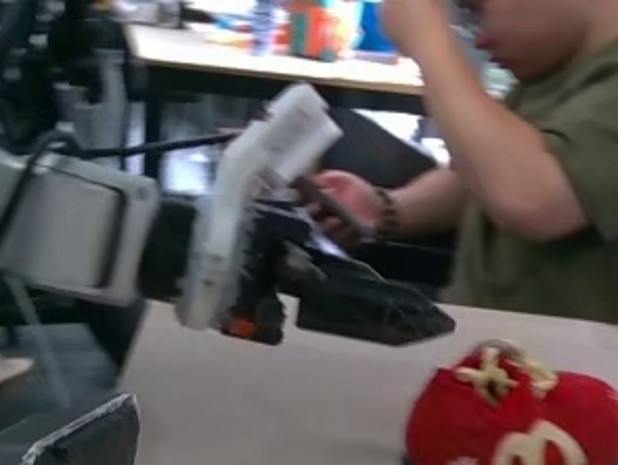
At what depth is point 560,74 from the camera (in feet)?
3.361

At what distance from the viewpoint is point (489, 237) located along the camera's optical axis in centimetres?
94.6

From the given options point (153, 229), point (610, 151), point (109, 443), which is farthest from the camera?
point (610, 151)

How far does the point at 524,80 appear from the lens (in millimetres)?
1089

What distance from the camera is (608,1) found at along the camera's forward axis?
102.9 cm

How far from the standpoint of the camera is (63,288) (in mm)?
386

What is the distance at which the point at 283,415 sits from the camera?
0.479m

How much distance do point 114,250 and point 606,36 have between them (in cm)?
82.9

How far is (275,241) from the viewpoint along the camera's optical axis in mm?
400

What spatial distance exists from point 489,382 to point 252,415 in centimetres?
13.8

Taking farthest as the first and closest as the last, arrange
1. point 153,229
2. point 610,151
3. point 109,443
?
point 610,151 > point 153,229 > point 109,443

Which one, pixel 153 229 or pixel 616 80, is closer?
pixel 153 229

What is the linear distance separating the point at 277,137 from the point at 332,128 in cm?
2.8

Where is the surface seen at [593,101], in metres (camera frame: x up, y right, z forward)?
(0.140, 0.305, 0.880)

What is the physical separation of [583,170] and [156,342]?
1.679ft

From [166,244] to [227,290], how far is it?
0.035 metres

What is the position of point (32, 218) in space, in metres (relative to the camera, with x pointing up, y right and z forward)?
(0.005, -0.122, 0.378)

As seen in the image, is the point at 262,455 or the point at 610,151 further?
the point at 610,151

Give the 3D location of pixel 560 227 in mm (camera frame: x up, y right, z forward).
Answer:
(5, 264, 853)

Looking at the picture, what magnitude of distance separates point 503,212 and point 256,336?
0.507 meters

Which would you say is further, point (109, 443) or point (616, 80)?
point (616, 80)

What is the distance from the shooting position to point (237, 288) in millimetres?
394

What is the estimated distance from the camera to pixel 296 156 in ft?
1.301
